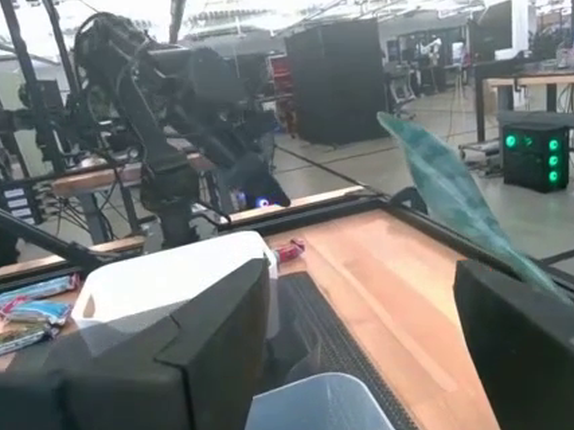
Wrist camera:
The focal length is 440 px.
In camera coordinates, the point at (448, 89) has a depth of 477 cm.
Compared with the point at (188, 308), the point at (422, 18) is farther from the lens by 458 cm.
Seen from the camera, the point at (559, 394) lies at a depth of 6 cm.
